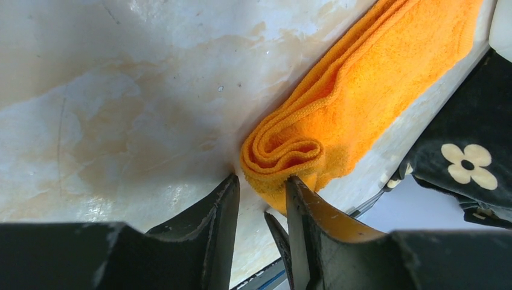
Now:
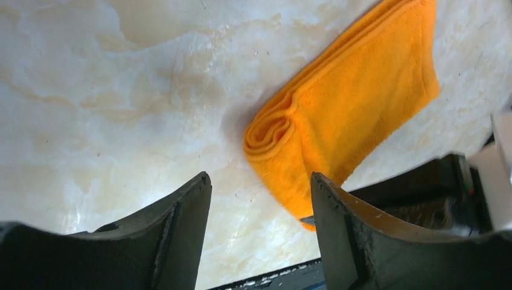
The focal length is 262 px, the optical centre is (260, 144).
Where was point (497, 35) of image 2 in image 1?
hidden
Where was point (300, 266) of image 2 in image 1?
[259, 272]
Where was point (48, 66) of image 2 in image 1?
out of view
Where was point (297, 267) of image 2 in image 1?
[256, 274]
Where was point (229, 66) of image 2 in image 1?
[175, 116]
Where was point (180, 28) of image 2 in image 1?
[65, 69]
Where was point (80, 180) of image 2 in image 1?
out of view
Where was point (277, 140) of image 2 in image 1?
moved
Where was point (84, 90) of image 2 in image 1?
out of view
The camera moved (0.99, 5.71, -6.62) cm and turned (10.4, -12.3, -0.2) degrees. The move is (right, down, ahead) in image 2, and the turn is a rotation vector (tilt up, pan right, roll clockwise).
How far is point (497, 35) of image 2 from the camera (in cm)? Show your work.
Match in image 1: hidden, so can't triangulate
Depth ≈ 33.8 cm
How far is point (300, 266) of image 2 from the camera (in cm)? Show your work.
Match in image 1: (259, 272)
Lens distortion: small
Without the rotation = (259, 272) rotated by (-10.4, 12.3, 0.2) degrees = (319, 342)
Parallax in y = 342 - 266 = 76 px
Pixels from centre = 342 - 144 = 198 px
Depth = (focal length × move down - pixels from centre × move ahead) / parallax = (262 × 5.71 - 198 × (-6.62)) / 76 = (1496.02 - (-1310.76)) / 76 = 2806.78 / 76 = 36.9 cm
